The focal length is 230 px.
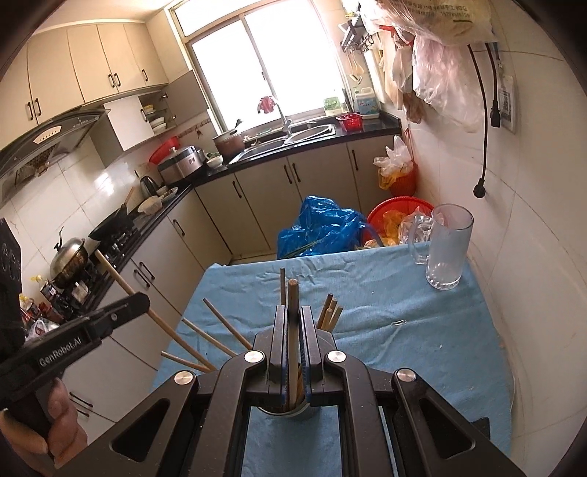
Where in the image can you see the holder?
(289, 408)

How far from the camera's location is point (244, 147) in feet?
5.489

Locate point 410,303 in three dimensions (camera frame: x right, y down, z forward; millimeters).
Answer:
(225, 94, 370)

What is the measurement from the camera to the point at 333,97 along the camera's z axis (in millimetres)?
1395

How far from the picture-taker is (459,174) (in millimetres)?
530

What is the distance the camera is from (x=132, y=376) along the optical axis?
78.2 cm

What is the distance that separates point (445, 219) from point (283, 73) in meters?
1.745

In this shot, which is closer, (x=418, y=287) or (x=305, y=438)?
(x=305, y=438)

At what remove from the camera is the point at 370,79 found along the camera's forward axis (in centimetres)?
112.5

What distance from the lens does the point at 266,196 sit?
1.460 metres

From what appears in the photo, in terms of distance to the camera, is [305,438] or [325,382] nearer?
[325,382]

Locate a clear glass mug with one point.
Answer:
(445, 250)

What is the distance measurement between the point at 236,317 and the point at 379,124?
1.318 metres

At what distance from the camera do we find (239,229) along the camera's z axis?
1.689 metres

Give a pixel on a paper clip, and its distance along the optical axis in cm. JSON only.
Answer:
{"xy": [397, 323], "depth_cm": 35.3}

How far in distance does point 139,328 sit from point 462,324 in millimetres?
1255

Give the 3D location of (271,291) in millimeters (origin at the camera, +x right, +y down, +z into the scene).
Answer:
(-41, 88, 512)

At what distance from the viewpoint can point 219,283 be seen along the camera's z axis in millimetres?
595

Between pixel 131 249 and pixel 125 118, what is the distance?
3.290ft
